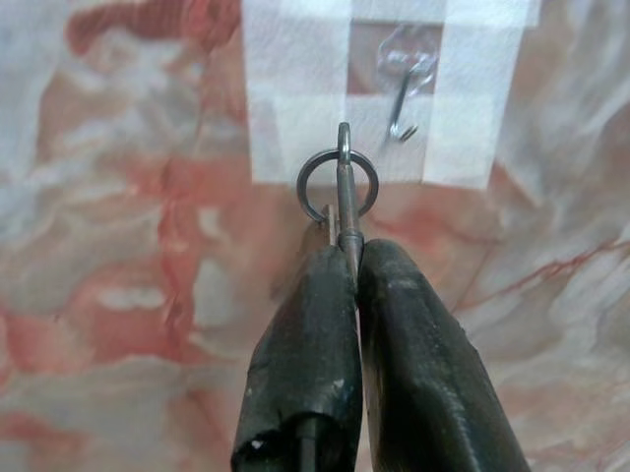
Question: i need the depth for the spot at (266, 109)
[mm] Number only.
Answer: 130

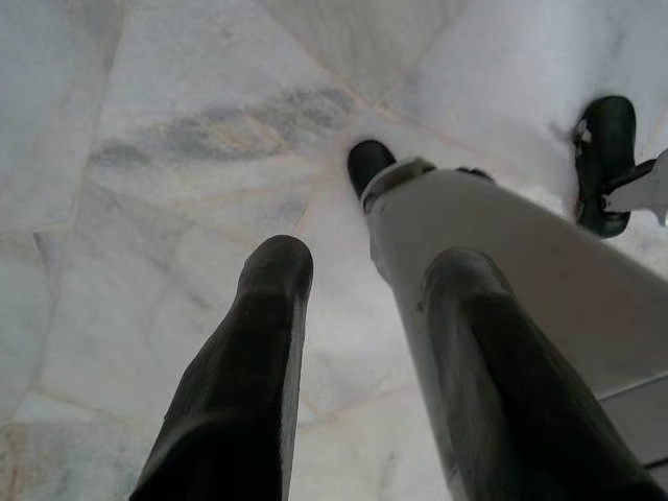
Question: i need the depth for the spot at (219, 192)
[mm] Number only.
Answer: 607

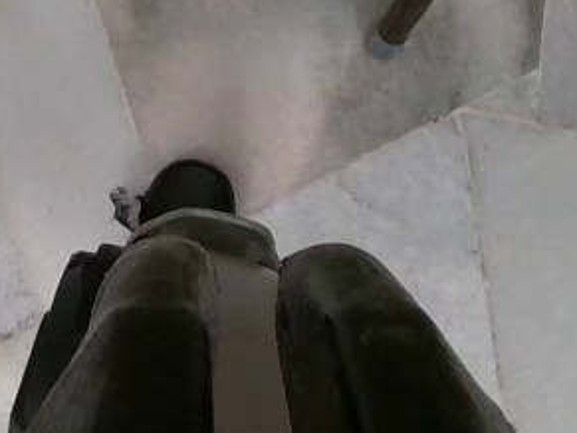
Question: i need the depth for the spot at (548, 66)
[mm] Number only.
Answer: 619

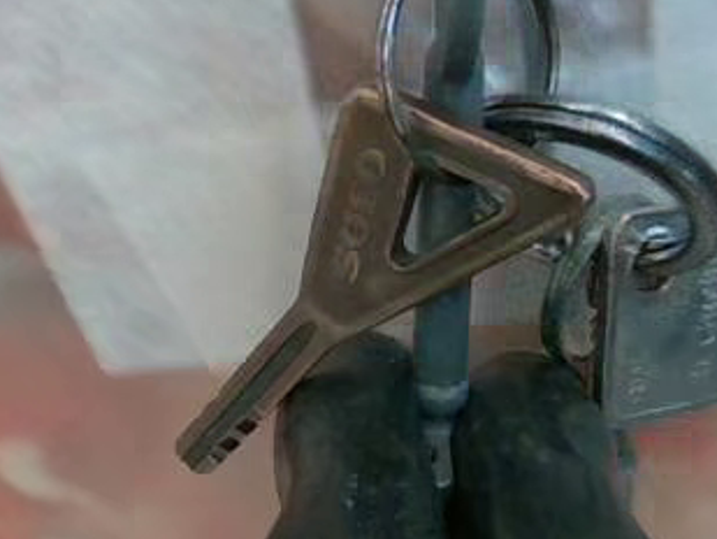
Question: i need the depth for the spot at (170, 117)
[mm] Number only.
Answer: 106

